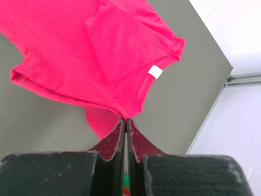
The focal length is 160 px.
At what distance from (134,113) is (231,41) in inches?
15.10

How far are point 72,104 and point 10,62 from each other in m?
0.127

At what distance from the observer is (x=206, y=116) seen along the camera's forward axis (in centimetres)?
50.0

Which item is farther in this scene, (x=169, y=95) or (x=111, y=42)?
(x=169, y=95)

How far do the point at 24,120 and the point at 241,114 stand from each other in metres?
0.567

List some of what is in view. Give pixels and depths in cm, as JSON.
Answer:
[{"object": "cloth", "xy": [93, 53], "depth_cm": 33.4}]

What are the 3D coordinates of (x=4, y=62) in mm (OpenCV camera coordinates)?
(-216, -62, 270)

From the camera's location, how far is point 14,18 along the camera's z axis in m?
0.275

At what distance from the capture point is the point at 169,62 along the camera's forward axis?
1.390 ft

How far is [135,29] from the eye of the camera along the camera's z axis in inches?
14.77

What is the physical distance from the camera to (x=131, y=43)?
37.1 centimetres

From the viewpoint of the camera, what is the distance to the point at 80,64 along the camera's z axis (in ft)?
1.059

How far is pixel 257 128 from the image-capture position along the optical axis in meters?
0.425

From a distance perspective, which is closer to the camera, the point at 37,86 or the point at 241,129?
the point at 37,86

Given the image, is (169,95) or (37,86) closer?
(37,86)

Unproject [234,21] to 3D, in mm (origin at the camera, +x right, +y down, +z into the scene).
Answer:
(288, -215, 436)

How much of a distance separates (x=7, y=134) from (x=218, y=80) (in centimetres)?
57.4

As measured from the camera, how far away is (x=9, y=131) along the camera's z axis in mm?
274
